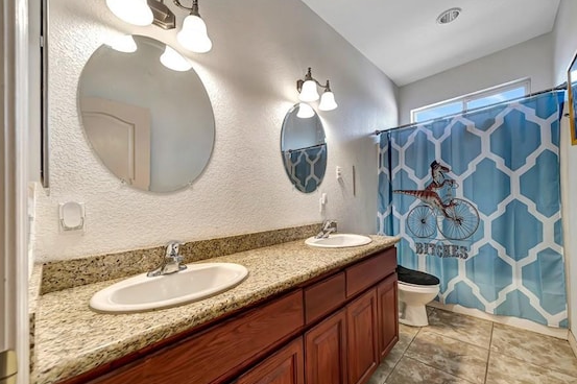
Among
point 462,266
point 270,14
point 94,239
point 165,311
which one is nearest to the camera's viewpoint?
point 165,311

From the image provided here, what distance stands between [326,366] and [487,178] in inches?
79.5

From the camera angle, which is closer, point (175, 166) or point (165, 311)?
point (165, 311)

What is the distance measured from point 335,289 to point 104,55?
1366mm

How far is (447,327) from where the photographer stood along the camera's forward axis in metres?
1.95

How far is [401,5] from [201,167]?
6.42 ft

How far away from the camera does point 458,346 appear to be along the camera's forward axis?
1.68m

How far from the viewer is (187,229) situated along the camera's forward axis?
115cm

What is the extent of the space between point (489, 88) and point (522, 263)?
1.75 m

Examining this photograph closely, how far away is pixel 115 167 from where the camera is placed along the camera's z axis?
981mm

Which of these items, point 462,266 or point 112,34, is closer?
point 112,34

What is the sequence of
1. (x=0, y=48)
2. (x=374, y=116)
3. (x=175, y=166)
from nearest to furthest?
(x=0, y=48) < (x=175, y=166) < (x=374, y=116)

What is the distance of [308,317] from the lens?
94cm

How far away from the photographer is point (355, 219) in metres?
2.27

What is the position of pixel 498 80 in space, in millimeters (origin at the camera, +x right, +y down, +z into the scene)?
(2121, -1118, 2411)

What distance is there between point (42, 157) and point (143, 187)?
0.34 metres

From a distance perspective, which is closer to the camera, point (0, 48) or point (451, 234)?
point (0, 48)

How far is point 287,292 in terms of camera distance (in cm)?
87

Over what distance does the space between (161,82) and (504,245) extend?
2.65 metres

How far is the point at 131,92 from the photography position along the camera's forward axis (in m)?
1.05

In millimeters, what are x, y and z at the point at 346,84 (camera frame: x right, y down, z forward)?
(545, -994, 2236)

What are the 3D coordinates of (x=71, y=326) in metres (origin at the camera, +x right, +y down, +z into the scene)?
(-0.50, 0.31, 0.56)

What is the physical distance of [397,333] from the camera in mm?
1630
